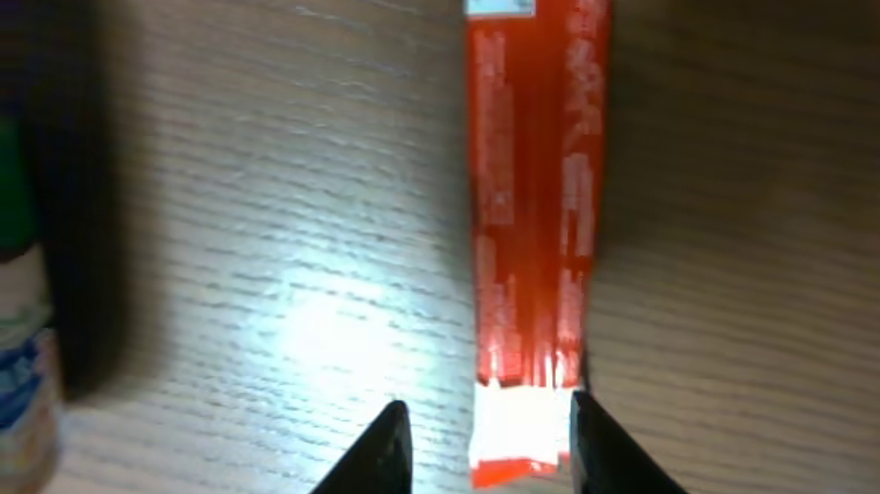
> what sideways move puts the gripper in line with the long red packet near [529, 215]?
Looks like 11 millimetres right.
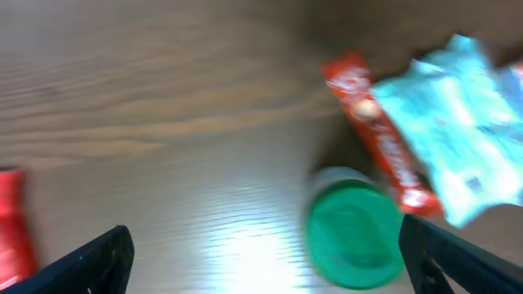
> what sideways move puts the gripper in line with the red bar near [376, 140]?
Looks like 99 millimetres right.
